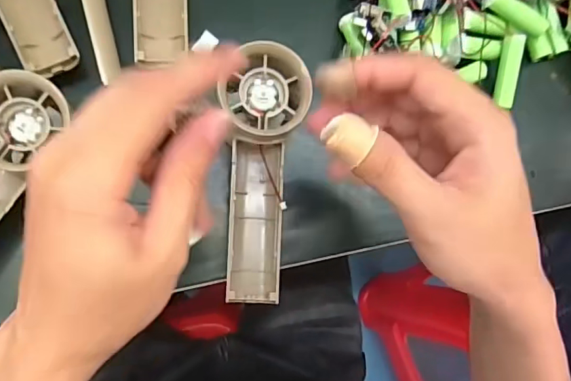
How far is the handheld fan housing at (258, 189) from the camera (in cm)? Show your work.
Edge pixels: (265, 41), (265, 305)
Actual size ≈ 16.7 cm
Size in pixels = 305 − 41 = 264 px
Focal length ≈ 470 px
Distance = focal length × actual size ÷ size in pixels = 470 × 16.7 ÷ 264 = 29.7 cm
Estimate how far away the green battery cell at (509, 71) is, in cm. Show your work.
Edge pixels: (516, 31), (501, 108)
Actual size ≈ 5.7 cm
Size in pixels = √((516 − 501)² + (108 − 31)²) = 78 px
Distance = focal length × actual size ÷ size in pixels = 470 × 5.7 ÷ 78 = 34.3 cm
